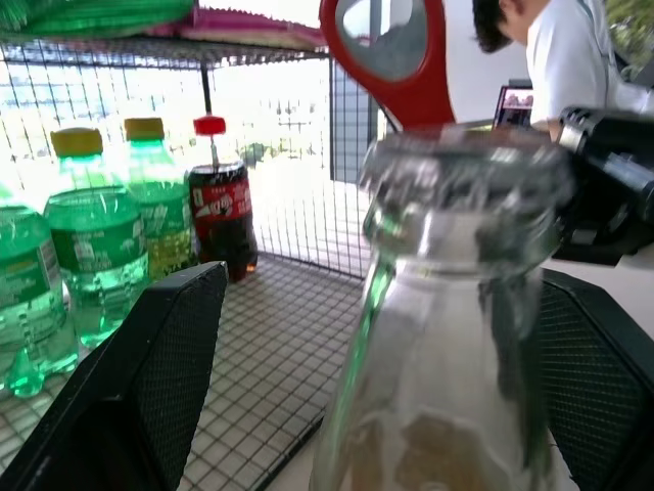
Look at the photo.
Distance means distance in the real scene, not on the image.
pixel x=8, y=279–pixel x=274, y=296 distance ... 20.1 centimeters
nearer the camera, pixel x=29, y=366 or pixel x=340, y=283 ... Pixel x=29, y=366
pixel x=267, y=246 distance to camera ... 47.7 centimeters
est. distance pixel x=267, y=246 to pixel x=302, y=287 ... 10.9 centimeters
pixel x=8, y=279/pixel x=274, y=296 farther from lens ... Pixel x=274, y=296
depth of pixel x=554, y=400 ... 7.4 centimeters
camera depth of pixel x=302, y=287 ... 38.8 centimeters
